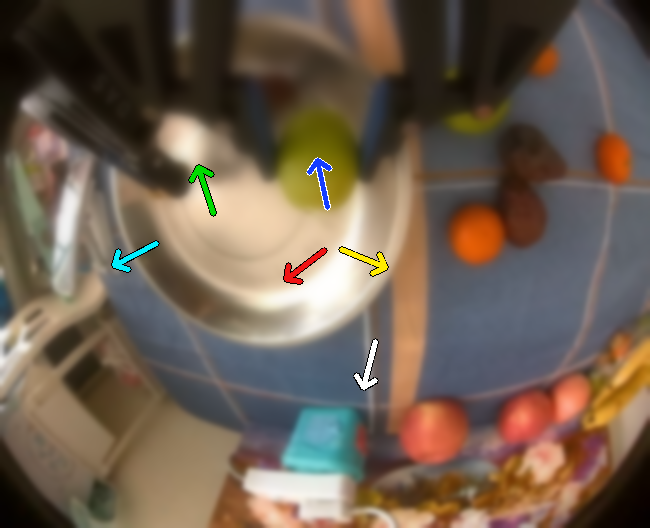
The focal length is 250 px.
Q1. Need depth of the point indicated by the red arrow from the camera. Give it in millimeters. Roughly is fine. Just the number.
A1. 183

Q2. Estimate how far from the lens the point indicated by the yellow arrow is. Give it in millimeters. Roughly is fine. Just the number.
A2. 133

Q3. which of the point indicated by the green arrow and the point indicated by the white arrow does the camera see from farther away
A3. point indicated by the white arrow

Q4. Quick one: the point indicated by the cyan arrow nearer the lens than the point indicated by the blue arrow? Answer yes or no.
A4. no

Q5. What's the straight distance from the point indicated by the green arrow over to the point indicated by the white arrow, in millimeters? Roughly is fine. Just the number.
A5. 242

